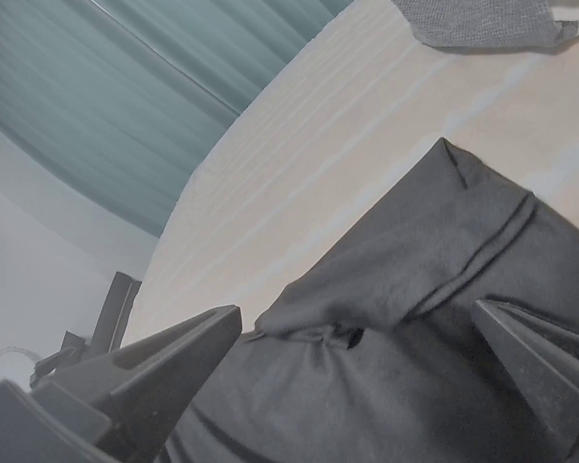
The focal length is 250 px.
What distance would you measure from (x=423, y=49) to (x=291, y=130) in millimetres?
243

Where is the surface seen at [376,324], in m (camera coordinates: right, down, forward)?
(0.037, 0.042, 0.107)

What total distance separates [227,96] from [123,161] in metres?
1.061

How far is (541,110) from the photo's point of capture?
0.281ft

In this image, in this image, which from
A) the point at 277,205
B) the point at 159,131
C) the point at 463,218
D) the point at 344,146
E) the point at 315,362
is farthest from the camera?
the point at 159,131

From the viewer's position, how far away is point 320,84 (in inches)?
15.73

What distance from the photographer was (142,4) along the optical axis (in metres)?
0.965

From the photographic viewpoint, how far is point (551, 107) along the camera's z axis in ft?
0.263

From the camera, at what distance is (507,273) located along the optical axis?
78 mm

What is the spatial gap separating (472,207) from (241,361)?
210mm

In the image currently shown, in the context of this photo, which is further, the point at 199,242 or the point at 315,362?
the point at 199,242

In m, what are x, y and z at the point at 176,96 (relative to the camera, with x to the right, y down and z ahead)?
(-0.731, -0.781, 1.396)

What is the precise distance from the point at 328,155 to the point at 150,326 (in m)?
0.595

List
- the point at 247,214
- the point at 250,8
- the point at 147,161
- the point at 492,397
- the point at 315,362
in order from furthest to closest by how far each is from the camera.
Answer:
1. the point at 147,161
2. the point at 250,8
3. the point at 247,214
4. the point at 315,362
5. the point at 492,397

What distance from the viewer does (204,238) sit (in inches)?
19.82

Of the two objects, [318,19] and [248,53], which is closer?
[318,19]

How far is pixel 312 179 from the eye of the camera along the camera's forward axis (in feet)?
0.863

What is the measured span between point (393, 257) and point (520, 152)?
9.0 centimetres

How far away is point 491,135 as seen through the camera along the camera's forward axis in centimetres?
11.0

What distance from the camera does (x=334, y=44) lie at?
49.8 centimetres

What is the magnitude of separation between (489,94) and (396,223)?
0.383 ft

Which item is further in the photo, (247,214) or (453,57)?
(247,214)

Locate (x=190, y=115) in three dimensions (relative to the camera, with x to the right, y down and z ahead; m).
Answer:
(-0.656, -0.701, 1.494)
